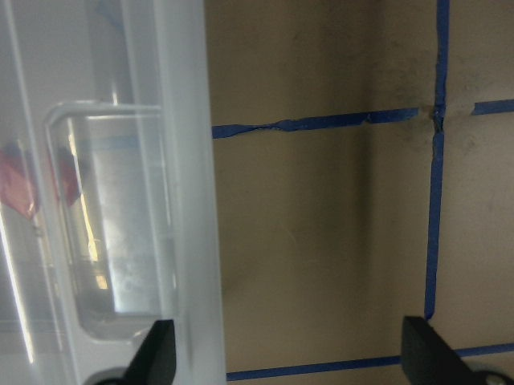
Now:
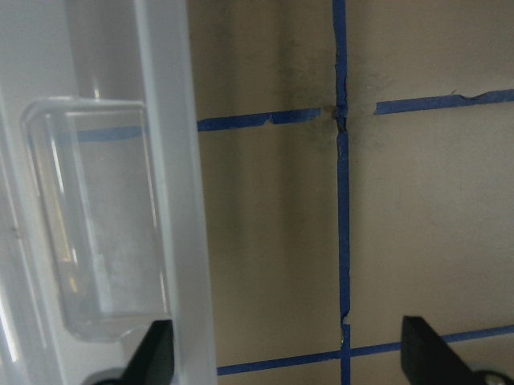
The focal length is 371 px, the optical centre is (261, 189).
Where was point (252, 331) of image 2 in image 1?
[335, 330]
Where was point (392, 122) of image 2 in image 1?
[489, 122]
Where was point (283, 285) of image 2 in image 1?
[369, 285]
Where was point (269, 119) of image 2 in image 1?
[367, 118]
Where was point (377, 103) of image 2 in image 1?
[476, 104]
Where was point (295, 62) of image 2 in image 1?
[397, 62]
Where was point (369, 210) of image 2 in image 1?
[460, 211]
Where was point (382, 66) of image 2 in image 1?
[483, 66]
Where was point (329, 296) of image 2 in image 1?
[414, 297]
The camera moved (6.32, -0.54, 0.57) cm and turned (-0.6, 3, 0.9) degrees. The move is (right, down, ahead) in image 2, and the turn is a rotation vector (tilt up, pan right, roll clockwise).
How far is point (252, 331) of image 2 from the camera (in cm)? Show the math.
Same point in image 1: (335, 330)
Lens distortion: small
Corrected for the turn = (335, 330) rotated by (0.6, -3, -0.9) degrees = (317, 323)
Shift in x = 317 - 252 = 65 px
Pixels from centre = 317 - 261 = 56 px
Depth = (focal length * move right - pixels from centre * move ahead) / shift = (371 * 6.32 - 56 * 0.57) / 65 = (2344.72 - 31.92) / 65 = 2312.8 / 65 = 35.6 cm
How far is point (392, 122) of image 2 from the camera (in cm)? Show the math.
Same point in image 1: (489, 122)
Lens distortion: small
Corrected for the turn = (489, 122) rotated by (0.6, -3, -0.9) degrees = (462, 117)
Shift in x = 462 - 392 = 70 px
Pixels from centre = 462 - 261 = 201 px
Depth = (focal length * move right - pixels from centre * move ahead) / shift = (371 * 6.32 - 201 * 0.57) / 70 = (2344.72 - 114.57) / 70 = 2230.15 / 70 = 31.9 cm
